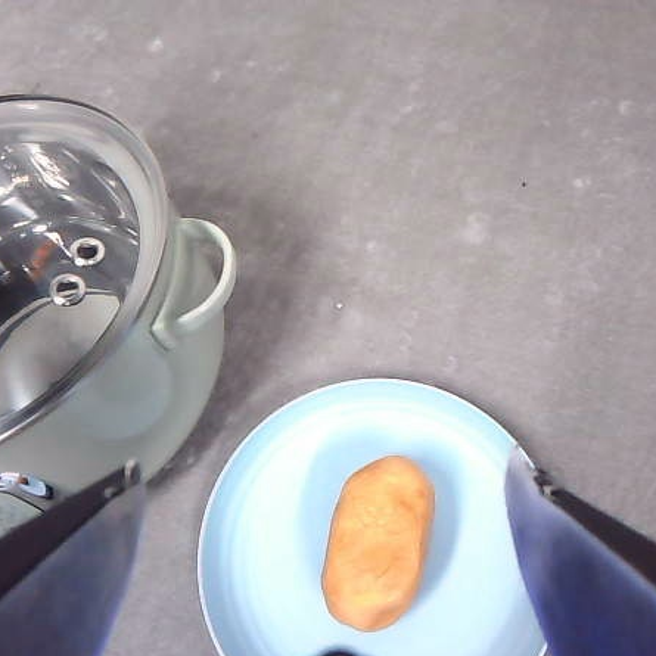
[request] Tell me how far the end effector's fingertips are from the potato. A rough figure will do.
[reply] 8 inches.
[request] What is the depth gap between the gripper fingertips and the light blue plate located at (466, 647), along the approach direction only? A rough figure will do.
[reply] 6 inches.
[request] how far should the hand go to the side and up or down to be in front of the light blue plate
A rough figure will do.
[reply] Right: 3 inches, then down: 8 inches.
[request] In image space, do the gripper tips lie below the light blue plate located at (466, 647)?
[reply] No.
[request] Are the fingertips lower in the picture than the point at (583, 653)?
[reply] No.
